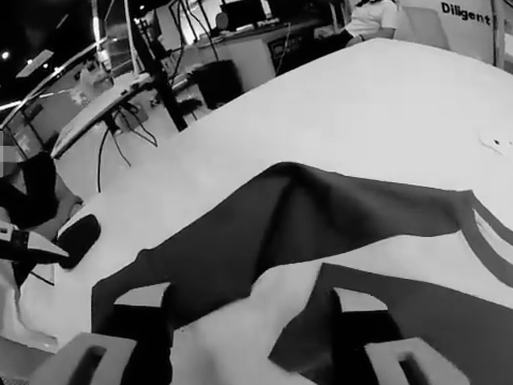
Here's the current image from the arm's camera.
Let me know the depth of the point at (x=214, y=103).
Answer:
231.4 centimetres
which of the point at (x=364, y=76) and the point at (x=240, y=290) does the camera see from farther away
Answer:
The point at (x=364, y=76)
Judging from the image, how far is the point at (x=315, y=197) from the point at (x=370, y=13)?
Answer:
158.6 centimetres
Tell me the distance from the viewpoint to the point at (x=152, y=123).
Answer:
303.2 centimetres
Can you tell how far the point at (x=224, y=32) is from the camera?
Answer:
206.5 centimetres
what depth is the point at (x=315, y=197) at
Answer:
19.4 centimetres
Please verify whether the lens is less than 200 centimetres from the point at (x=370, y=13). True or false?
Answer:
True
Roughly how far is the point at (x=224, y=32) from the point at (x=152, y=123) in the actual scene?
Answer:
172.4 centimetres
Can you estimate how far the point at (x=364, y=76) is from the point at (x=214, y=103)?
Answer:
217.4 centimetres
